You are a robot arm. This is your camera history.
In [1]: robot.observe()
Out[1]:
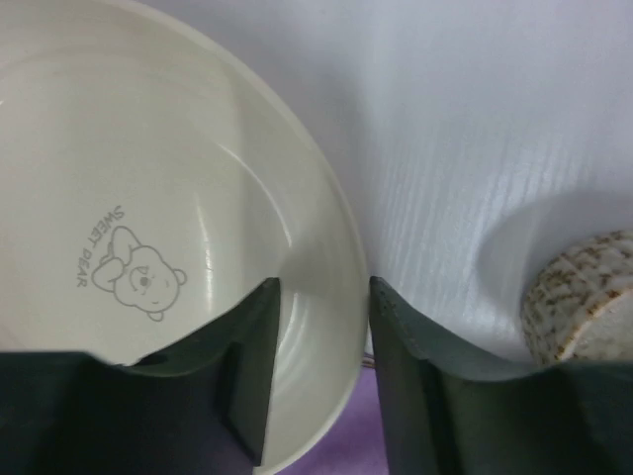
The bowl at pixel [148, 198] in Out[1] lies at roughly 14.1 cm from the camera.
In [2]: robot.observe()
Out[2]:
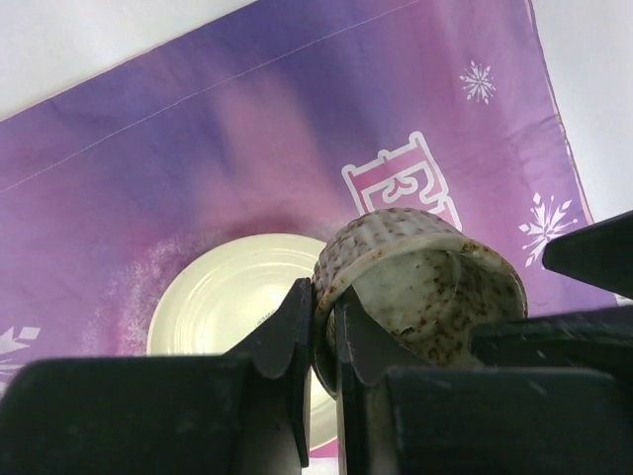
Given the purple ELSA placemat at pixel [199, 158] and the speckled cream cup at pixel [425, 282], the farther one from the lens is the purple ELSA placemat.
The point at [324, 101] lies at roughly 30.4 cm from the camera.
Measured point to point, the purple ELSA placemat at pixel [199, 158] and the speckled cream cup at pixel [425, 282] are 21.4 cm apart.
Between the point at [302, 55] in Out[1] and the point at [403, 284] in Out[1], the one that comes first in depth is the point at [302, 55] in Out[1].
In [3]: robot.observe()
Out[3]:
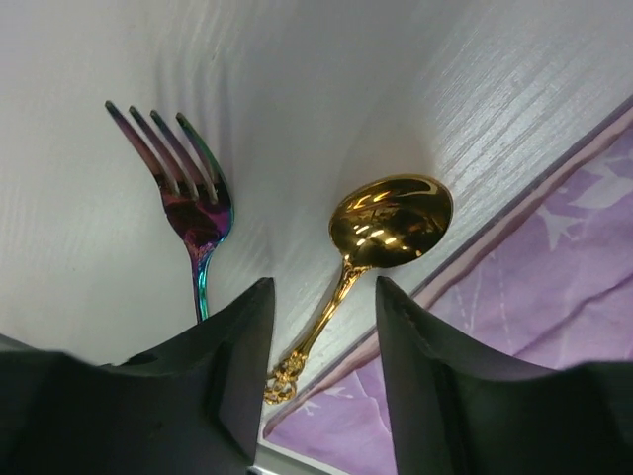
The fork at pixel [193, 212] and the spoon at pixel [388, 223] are 7.0 cm apart.
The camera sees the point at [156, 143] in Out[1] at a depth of 13.5 cm.
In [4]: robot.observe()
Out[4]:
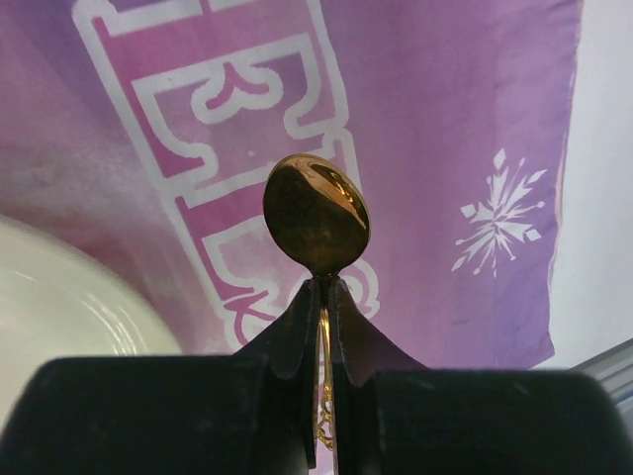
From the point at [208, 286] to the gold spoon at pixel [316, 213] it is 6.5 cm.
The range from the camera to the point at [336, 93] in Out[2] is 30.4 cm.
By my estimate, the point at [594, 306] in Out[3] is 14.0 cm from the camera.
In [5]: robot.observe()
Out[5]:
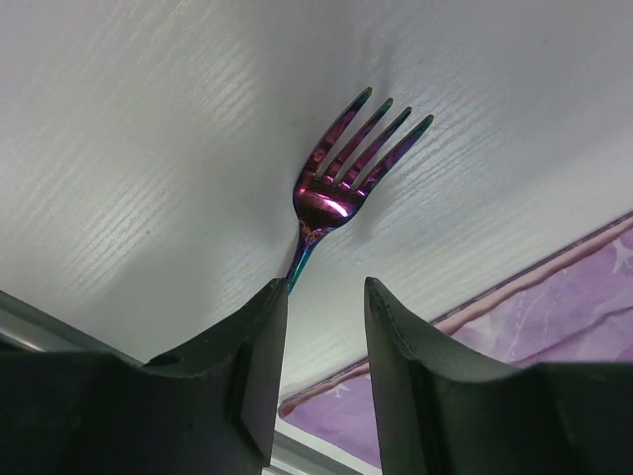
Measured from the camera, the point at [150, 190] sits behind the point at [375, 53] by 3.0 cm.
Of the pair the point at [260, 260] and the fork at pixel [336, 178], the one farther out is the point at [260, 260].
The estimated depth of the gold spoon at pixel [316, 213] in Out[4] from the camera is 12.8 cm.
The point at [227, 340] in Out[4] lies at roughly 18.3 cm from the camera.
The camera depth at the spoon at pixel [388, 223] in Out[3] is 12.1 cm.
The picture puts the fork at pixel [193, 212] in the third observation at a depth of 14.0 cm.
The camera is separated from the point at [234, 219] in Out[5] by 15.3 cm.
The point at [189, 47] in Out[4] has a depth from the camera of 12.3 cm.
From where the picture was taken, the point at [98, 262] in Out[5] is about 16.8 cm away.
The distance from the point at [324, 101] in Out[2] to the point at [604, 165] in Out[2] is 26.7 cm.
